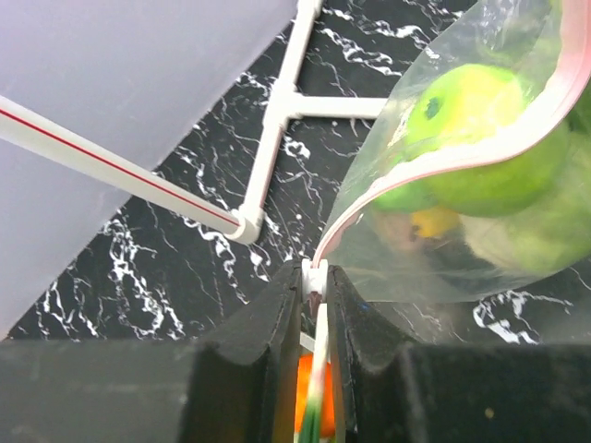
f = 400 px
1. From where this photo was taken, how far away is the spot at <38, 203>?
Roughly 590 mm
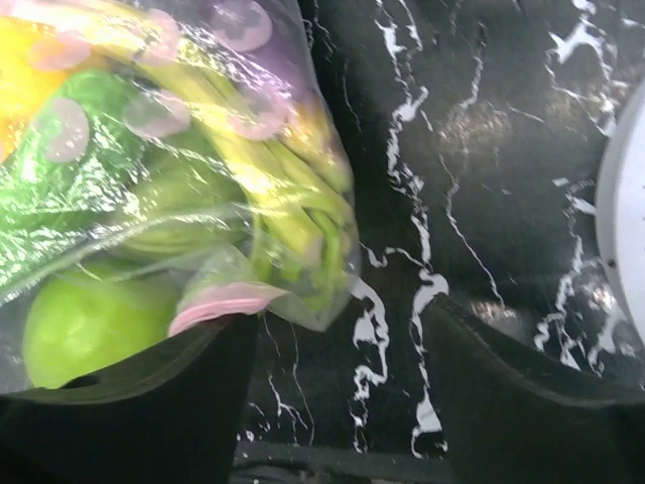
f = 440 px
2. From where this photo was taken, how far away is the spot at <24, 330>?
Roughly 184 mm
